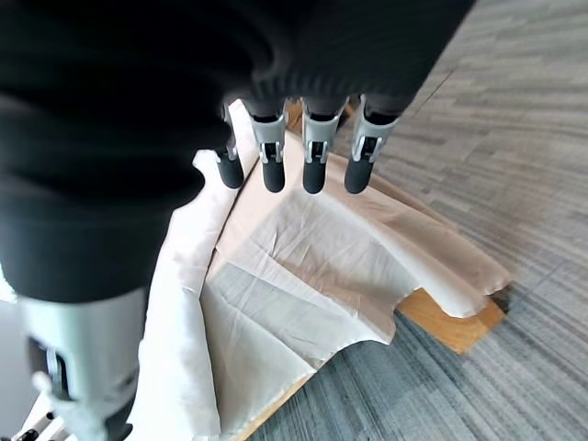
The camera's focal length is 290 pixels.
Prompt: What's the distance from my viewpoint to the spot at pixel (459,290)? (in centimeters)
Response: 43.4 cm

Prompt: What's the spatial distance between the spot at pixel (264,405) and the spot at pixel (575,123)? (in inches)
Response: 37.0 in

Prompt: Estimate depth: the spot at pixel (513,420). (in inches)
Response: 19.9 in

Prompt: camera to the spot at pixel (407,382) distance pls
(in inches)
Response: 26.0 in

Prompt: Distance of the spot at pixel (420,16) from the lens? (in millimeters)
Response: 62 mm

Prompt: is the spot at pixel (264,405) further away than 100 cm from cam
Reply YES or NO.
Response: NO

